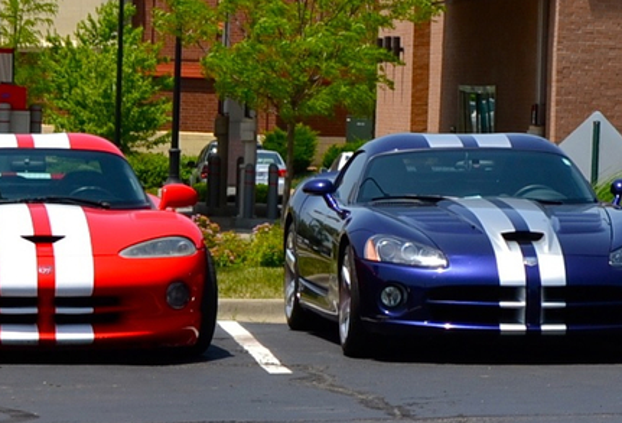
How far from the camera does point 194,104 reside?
193 feet

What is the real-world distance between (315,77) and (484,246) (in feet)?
48.1

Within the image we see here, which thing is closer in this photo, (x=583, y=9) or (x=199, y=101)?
(x=583, y=9)

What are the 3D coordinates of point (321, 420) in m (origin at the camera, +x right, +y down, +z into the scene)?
(0.05, 0.95, 7.88)

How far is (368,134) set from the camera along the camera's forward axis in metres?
59.7

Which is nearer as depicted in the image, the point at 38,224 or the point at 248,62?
the point at 38,224

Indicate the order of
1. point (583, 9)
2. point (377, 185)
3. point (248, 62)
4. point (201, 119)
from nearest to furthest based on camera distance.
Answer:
point (377, 185) < point (248, 62) < point (583, 9) < point (201, 119)

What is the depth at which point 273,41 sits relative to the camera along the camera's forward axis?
23973 millimetres

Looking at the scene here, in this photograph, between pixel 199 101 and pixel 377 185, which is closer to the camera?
pixel 377 185

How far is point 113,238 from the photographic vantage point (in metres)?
9.76

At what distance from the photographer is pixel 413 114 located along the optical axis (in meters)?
44.6

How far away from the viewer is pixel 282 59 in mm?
23887

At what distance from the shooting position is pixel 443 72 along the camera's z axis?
37.1 metres

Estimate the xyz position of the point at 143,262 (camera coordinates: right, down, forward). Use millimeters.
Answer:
(-945, 285, 9713)

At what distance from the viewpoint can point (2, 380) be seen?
9.03 metres

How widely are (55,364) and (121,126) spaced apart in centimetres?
3463

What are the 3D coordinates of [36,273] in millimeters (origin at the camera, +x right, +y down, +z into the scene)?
(-1505, 341, 9434)

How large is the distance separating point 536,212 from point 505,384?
158cm

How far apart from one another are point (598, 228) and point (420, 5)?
1454cm

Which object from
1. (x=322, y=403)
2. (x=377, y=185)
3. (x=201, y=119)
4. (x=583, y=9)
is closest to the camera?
(x=322, y=403)

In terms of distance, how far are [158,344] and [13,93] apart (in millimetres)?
21394

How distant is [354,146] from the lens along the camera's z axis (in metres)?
46.8

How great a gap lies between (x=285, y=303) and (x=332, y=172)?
6.03ft
